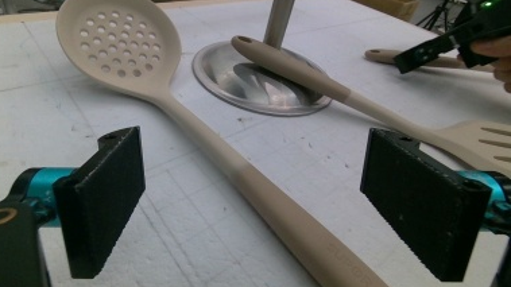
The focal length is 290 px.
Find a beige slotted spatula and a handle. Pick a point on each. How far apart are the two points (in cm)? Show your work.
Beige slotted spatula: pixel (476, 140), depth ~ 24.8 cm
Handle: pixel (263, 54), depth ~ 27.8 cm
Difference across the image ~ 19.6 cm
Depth difference = 27.8 - 24.8 = 3.0 cm
Total distance = sqrt(difference across the image**2 + depth difference**2) = sqrt(19.6**2 + 3.0**2) = 19.8 cm
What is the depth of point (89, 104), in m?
0.229
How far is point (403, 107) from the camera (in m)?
0.303
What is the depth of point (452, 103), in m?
0.329
